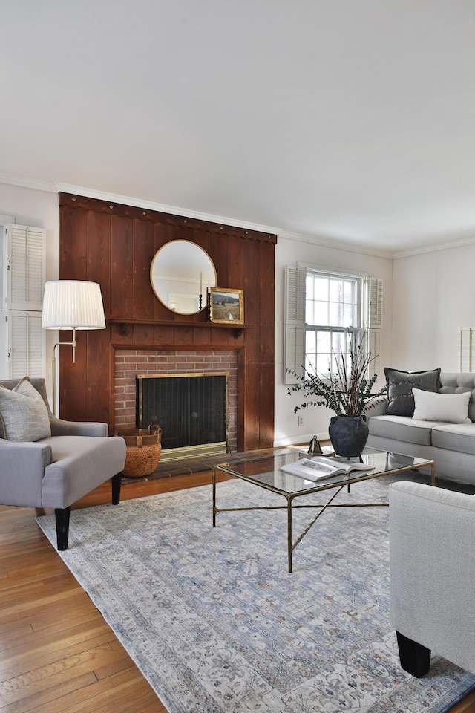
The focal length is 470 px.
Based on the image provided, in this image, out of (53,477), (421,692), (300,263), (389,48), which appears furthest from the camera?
(300,263)

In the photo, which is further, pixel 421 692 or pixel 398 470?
pixel 398 470

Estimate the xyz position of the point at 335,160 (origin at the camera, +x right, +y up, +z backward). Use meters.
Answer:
(0.70, 1.39, -3.32)

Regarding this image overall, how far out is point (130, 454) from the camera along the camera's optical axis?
12.6 ft

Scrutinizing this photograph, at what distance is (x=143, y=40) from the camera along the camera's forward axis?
80.3 inches

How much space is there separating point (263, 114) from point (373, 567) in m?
2.51

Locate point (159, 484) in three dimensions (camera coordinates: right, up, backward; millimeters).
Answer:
(-626, -1033, -3764)

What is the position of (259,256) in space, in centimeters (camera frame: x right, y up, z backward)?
(24, 108, -506)

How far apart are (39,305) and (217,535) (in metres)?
2.32

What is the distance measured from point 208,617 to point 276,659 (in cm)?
36

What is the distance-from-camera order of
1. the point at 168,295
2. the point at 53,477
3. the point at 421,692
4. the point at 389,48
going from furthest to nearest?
1. the point at 168,295
2. the point at 53,477
3. the point at 389,48
4. the point at 421,692

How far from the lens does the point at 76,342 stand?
12.8 feet

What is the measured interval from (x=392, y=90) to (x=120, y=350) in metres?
2.92

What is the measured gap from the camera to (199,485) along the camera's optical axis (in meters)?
3.74

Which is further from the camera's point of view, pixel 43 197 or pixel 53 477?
pixel 43 197

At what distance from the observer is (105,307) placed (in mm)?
4098

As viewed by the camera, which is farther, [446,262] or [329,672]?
[446,262]

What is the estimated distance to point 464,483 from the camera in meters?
3.80

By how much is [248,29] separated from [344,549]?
252 cm

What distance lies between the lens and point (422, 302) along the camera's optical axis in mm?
6012

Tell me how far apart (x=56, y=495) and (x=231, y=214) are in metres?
3.16

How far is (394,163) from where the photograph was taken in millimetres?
3365

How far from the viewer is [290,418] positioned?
5.31m
